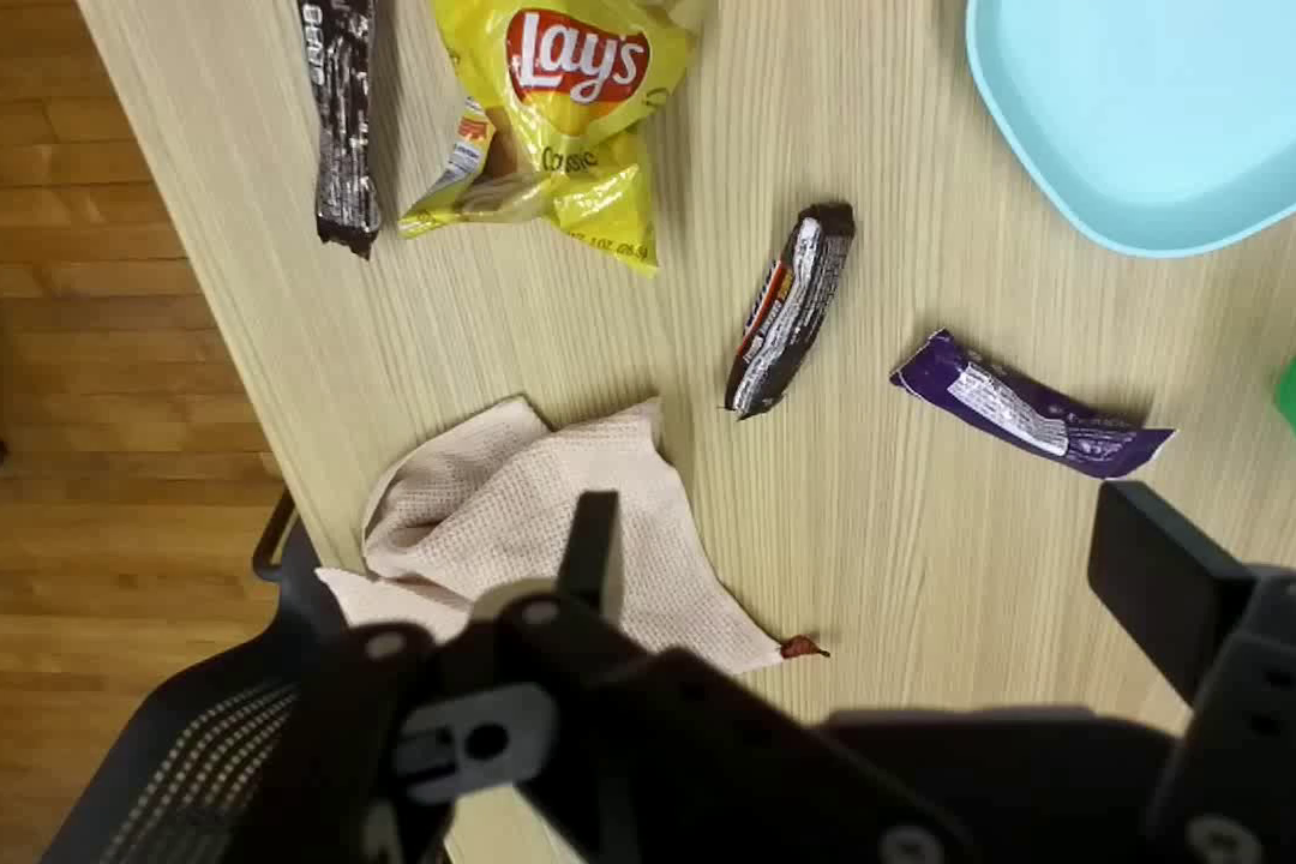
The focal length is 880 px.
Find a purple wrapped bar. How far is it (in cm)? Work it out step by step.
Position in the image: (1027, 408)
Opposite edges: (911, 357), (1146, 462)
Span in the image = √((1146 − 911)² + (462 − 357)²) = 257 px
Real span ≈ 13.4 cm
Depth = focal length × real span ÷ span in the image = 880 × 13.4 ÷ 257 = 45.9 cm
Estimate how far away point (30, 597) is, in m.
1.85
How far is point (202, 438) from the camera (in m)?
1.57
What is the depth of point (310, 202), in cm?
47.1
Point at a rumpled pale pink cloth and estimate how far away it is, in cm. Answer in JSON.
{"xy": [516, 479], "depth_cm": 52.2}
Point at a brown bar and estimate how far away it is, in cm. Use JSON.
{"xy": [345, 121], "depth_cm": 41.6}
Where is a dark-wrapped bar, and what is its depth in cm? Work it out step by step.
Position in the image: (789, 312)
Opposite edges: (741, 419), (840, 201)
Span in the image = √((840 − 741)² + (419 − 201)²) = 239 px
Real span ≈ 12.4 cm
Depth = focal length × real span ÷ span in the image = 880 × 12.4 ÷ 239 = 45.7 cm
